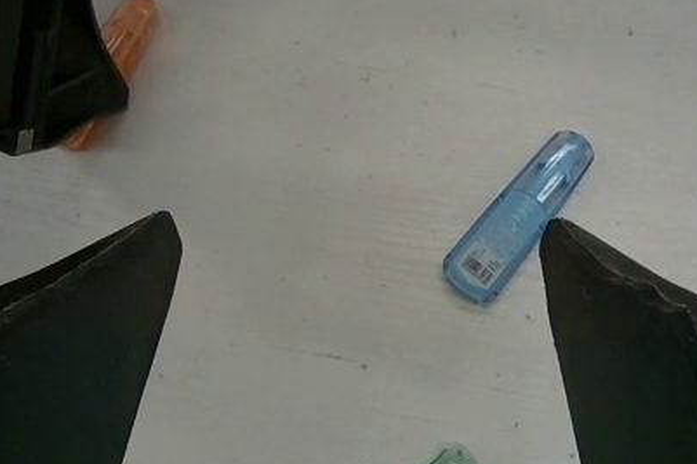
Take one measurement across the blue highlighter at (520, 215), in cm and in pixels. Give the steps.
Actual size: about 8.5 cm
Endpoints: (461, 290), (583, 137)
Apparent size = sqrt((583 - 461)^2 + (290 - 137)^2) = 196 px
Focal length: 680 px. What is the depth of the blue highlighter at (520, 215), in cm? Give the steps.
Distance = focal length * actual size / apparent size = 680 * 8.5 / 196 = 29.5 cm
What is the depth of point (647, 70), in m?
0.31
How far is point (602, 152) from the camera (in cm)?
30.3
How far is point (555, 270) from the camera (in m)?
0.14
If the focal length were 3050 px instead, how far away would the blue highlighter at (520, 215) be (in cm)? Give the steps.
Distance = focal length * actual size / apparent size = 3050 * 8.5 / 196 = 132.3 cm
